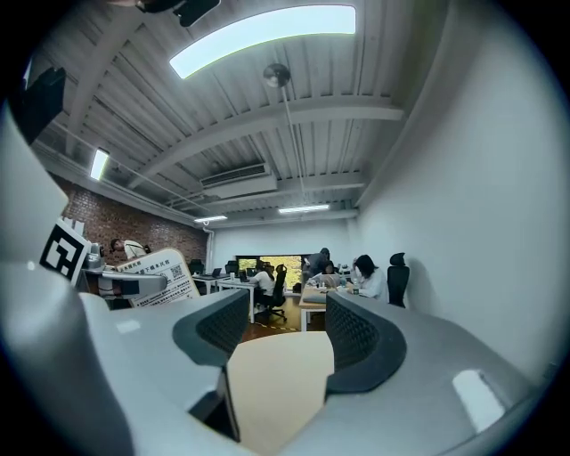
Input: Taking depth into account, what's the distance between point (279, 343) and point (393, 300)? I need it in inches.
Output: 61.2
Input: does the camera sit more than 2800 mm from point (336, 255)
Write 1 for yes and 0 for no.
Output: 1
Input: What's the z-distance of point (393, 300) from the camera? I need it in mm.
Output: 1301
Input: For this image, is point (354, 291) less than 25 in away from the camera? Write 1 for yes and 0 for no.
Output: 0
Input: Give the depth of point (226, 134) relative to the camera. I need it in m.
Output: 1.323
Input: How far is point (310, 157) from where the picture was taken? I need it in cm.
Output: 218.9
